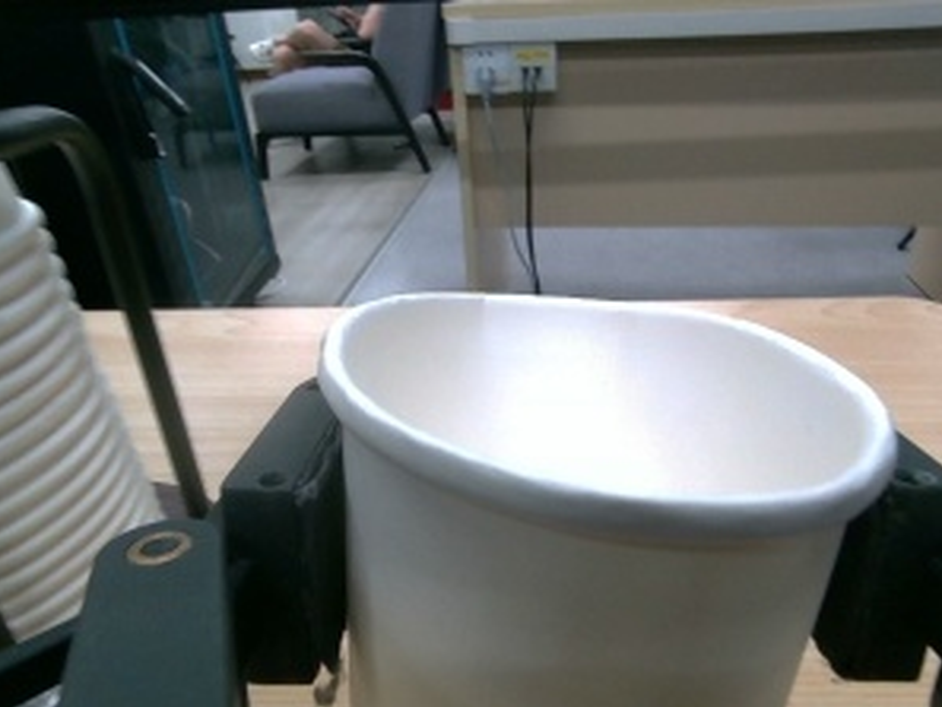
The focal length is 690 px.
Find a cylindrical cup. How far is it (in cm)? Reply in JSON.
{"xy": [620, 458], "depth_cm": 11.7}
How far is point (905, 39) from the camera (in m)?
1.192
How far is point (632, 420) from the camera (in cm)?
11.5
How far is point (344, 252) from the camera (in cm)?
225.6
